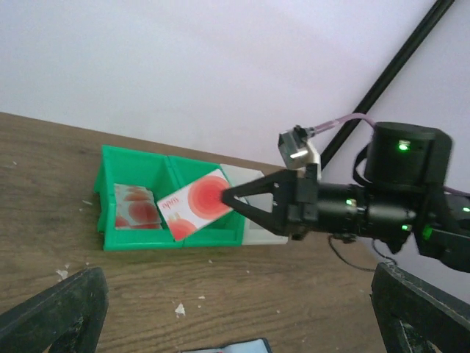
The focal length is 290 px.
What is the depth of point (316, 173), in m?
0.29
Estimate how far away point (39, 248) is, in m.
0.38
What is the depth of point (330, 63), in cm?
79.2
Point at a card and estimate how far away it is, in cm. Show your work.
Position in the image: (196, 205)
Edges: (167, 222), (222, 192)
Apparent size = √((222 - 167)² + (222 - 192)²) = 63 px
Real size ≈ 7.1 cm
Distance = focal length · real size / apparent size = 290 · 7.1 / 63 = 32.7 cm
